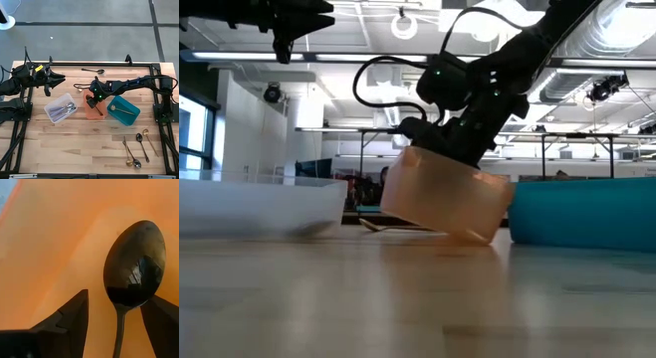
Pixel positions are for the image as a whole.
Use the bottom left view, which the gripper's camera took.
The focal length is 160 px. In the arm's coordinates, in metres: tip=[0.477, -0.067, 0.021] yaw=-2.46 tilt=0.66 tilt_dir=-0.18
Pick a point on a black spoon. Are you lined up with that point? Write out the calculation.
Black spoon: pixel (135, 264)
Where the gripper would land if lowered straight down: (119, 295)
Gap right in the image ≈ 0.017 m
Gap up in the image ≈ 0.017 m
Image right, in the arm's axes = (cos(yaw), sin(yaw)) = (cos(-2.46), sin(-2.46)) = (-0.777, -0.630)
Image up, in the arm's axes = (-sin(yaw), cos(yaw)) = (0.630, -0.777)
Move = gap right × image right + gap up × image up = 0.017 × (-0.777, -0.630) + 0.017 × (0.630, -0.777) = (-0.002, -0.024) m
New position = tip + move = (0.477, -0.067) + (-0.002, -0.024) = (0.475, -0.091) m
Distance to move = √((-0.002)² + (-0.024)²) = 0.024 m
Lined up (within 0.02 m)? 0.024 ≥ 0.02, so no
